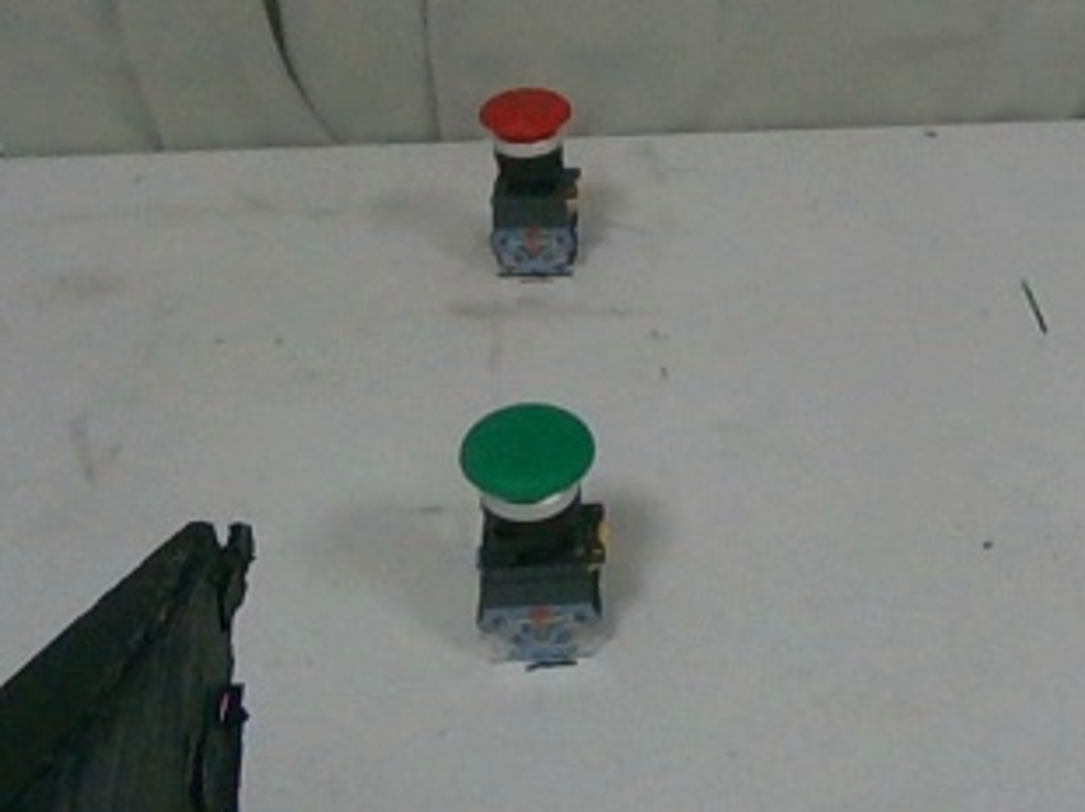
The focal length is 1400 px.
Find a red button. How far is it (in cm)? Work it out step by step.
Position in the image: (519, 113)
Opposite edges: (481, 115), (568, 115)
Apparent span = 568 − 481 = 87 px
Actual span ≈ 3.6 cm
Depth = focal length × actual span ÷ apparent span = 1400 × 3.6 ÷ 87 = 57.9 cm
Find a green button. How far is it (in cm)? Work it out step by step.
Position in the image: (530, 453)
Opposite edges: (469, 481), (582, 425)
Apparent span = √((582 − 469)² + (481 − 425)²) = 126 px
Actual span ≈ 3.6 cm
Depth = focal length × actual span ÷ apparent span = 1400 × 3.6 ÷ 126 = 40.0 cm
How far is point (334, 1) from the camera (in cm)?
65.6
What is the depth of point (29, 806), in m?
0.070
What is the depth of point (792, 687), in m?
0.413
